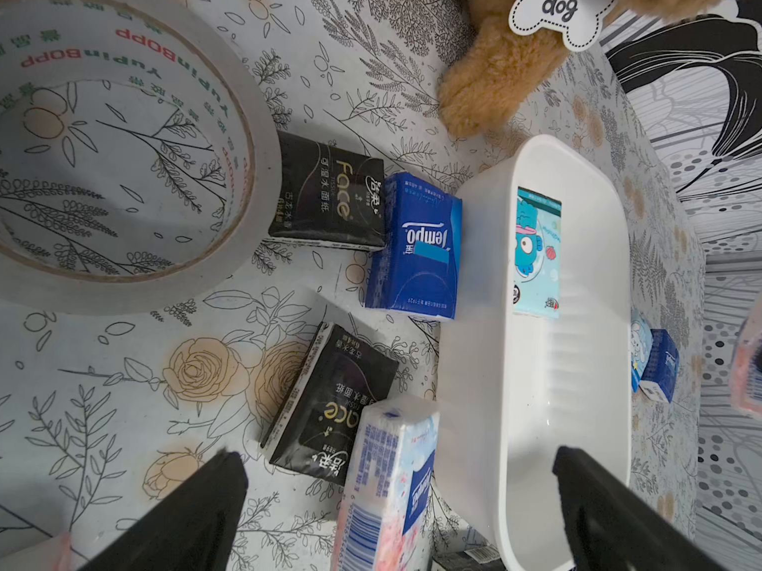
the pink-white packet @ (390, 490) depth (from camera):
15cm.
approach-axis distance from fingertips to the tape roll @ (79, 148):
7cm.
offset from gripper axis to the pink-white packet @ (390, 490):
Left: 0cm, down: 6cm.
